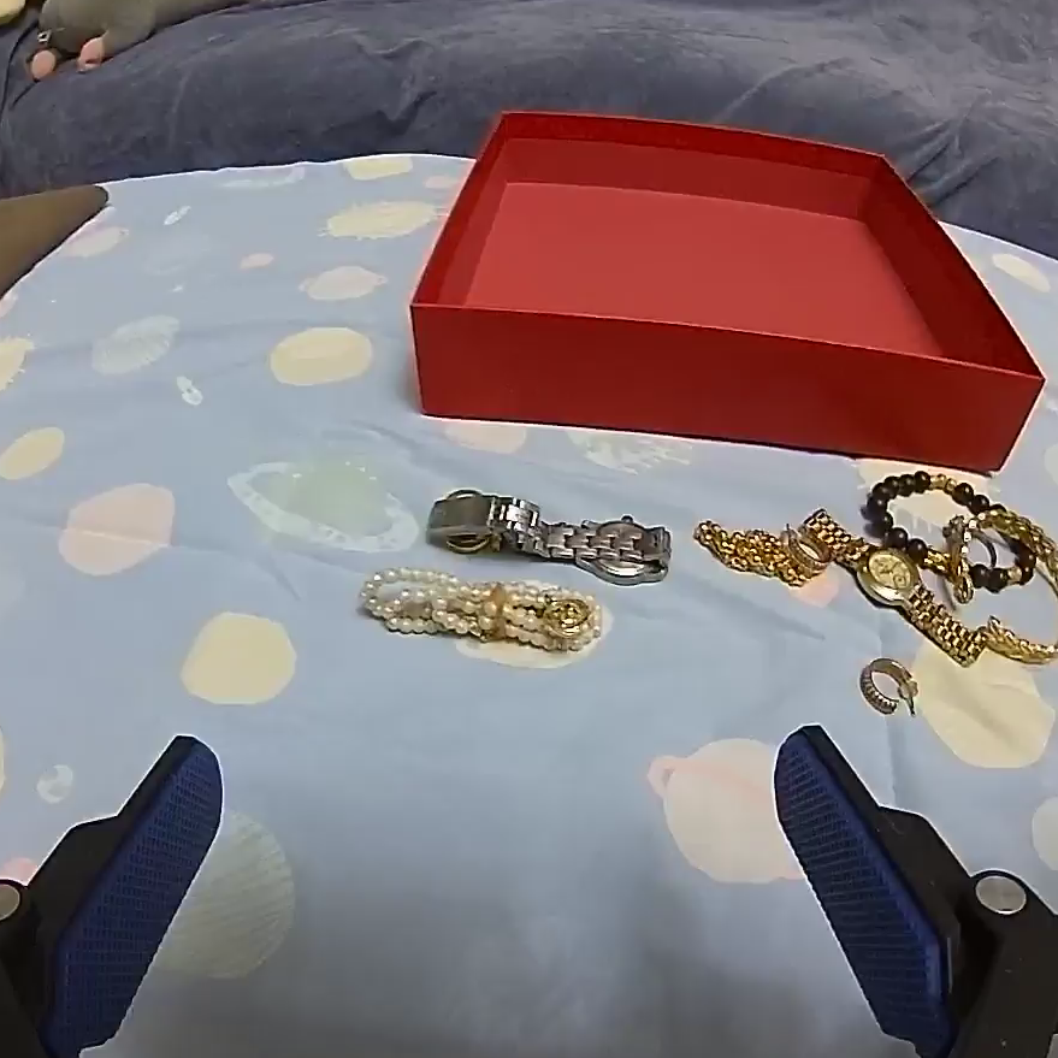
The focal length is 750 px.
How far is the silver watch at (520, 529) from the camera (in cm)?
23.5
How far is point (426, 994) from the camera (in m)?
0.149
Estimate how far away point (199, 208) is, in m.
0.427
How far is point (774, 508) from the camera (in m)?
0.249
